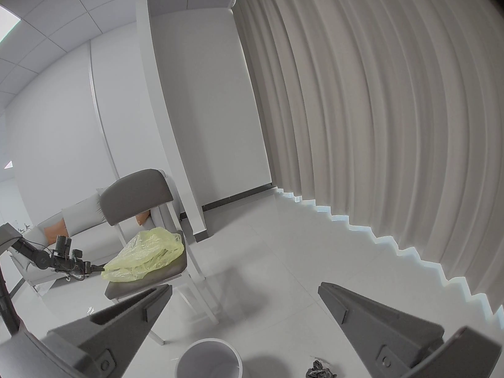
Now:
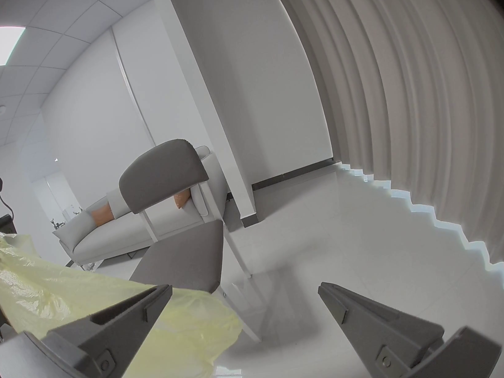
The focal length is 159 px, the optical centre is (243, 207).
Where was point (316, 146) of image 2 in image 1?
[257, 173]
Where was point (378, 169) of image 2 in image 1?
[305, 190]
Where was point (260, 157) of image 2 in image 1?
[209, 181]
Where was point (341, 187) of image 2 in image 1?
[276, 207]
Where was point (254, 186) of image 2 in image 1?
[204, 207]
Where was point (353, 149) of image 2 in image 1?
[285, 175]
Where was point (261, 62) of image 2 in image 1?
[216, 99]
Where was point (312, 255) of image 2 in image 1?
[252, 257]
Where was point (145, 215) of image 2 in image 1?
[119, 227]
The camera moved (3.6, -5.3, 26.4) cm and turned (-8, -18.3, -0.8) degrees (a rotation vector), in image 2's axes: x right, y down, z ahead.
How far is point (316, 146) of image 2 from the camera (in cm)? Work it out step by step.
Same point in image 1: (257, 173)
Lens distortion: too large to triangulate
Depth by eye ~ 175.0 cm
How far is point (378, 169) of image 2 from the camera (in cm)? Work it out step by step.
Same point in image 1: (305, 190)
Lens distortion: too large to triangulate
Depth by eye ~ 105.3 cm
